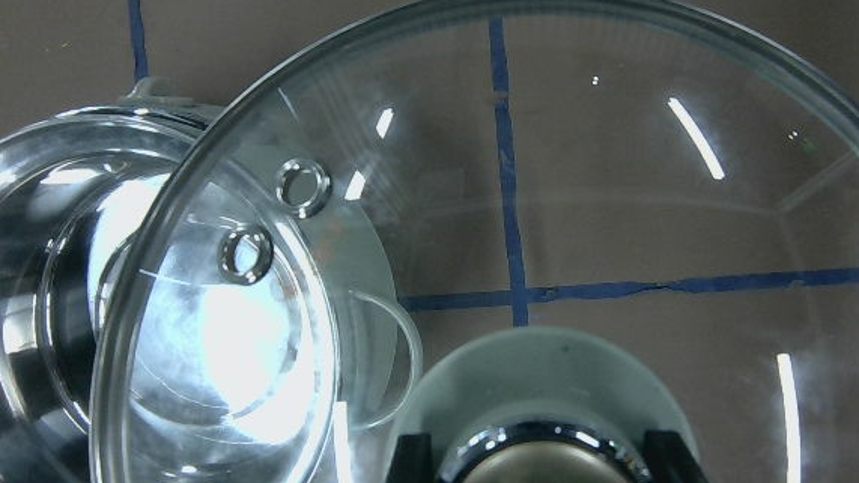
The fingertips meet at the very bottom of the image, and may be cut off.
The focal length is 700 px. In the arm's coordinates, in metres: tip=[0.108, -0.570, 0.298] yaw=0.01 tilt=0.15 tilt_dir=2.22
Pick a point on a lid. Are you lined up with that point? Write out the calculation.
Lid: pixel (610, 166)
Going straight down, the gripper lands at: (535, 471)
Gap right in the image ≈ 0.043 m
Gap up in the image ≈ 0.093 m
Image right, in the arm's axes = (cos(yaw), sin(yaw)) = (cos(0.01), sin(0.01)) = (1.000, 0.010)
Image up, in the arm's axes = (-sin(yaw), cos(yaw)) = (-0.010, 1.000)
Move = gap right * image right + gap up * image up = 0.043 * (1.000, 0.010) + 0.093 * (-0.010, 1.000) = (0.042, 0.093) m
Target = tip + move = (0.108, -0.570) + (0.042, 0.093) = (0.150, -0.477) m
Length of the move = sqrt(0.042^2 + 0.093^2) = 0.102 m
Lined up (within 0.02 m)? 0.102 >= 0.02, so no
